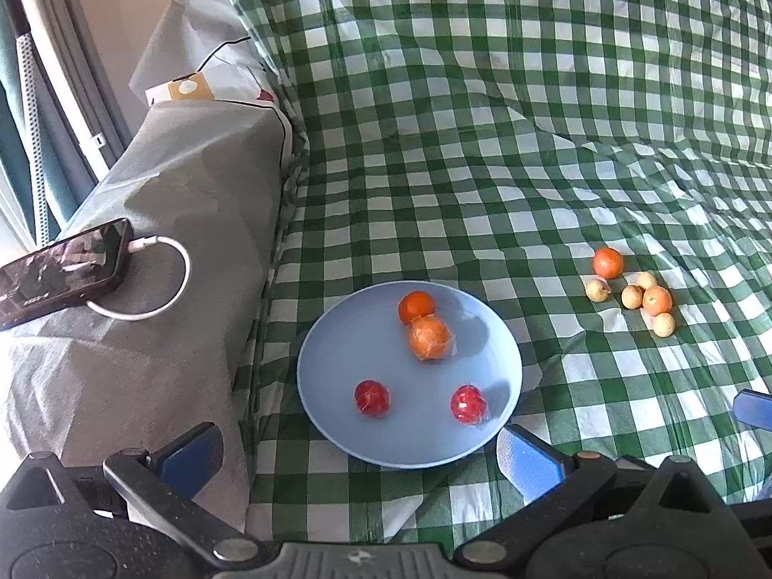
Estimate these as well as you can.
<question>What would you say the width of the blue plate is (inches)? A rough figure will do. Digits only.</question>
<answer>8</answer>
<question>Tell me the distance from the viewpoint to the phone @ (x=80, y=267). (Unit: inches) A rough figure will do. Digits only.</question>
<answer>10</answer>
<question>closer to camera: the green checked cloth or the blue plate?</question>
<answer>blue plate</answer>
